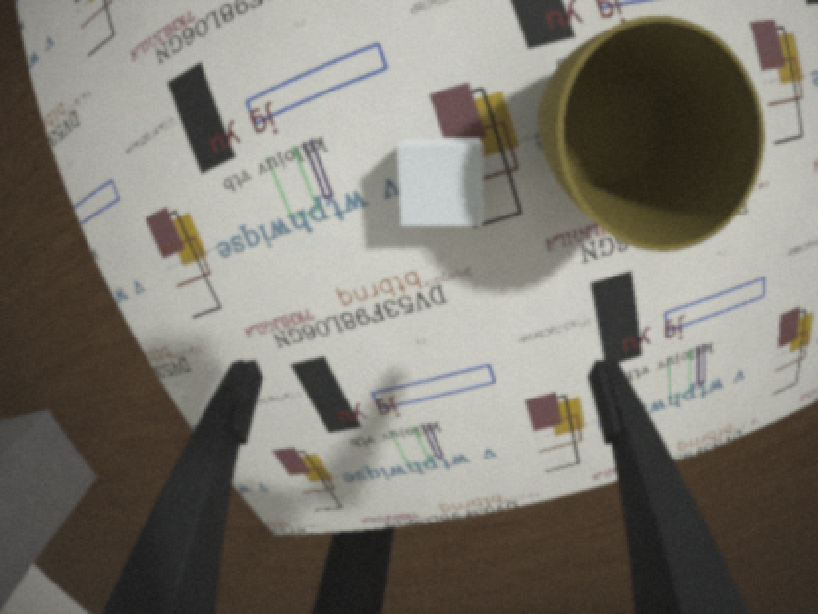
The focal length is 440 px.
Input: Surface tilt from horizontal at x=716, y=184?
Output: 88 deg
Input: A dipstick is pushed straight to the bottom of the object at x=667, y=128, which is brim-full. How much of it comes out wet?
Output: 7.6 centimeters
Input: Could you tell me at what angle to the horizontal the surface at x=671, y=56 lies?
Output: 85 deg
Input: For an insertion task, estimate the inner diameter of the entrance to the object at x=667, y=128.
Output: 7.6 centimeters
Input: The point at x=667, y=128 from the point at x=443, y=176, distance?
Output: 11.4 centimeters
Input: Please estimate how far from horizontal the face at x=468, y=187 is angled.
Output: 0 deg
